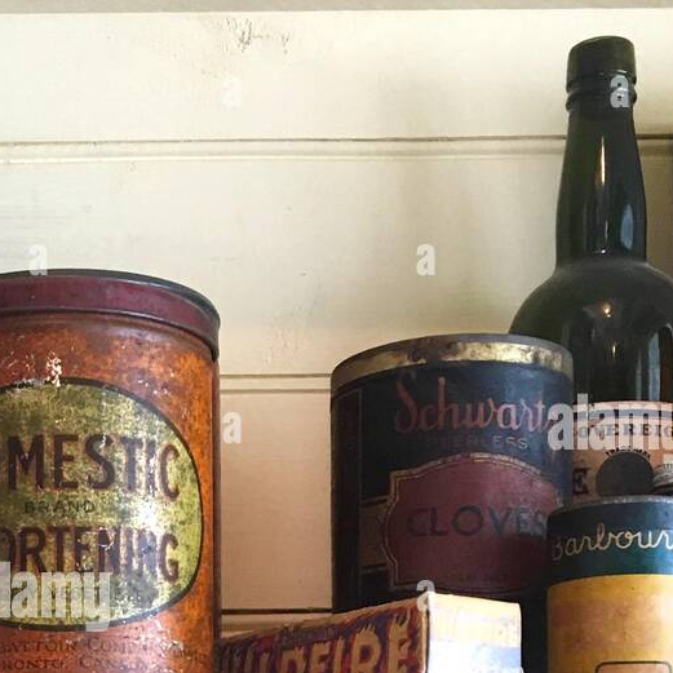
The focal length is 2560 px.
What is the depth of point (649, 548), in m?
0.787
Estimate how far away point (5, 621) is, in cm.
78.6
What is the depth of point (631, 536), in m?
0.788
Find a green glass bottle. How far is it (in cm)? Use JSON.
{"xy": [614, 293], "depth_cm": 90.7}
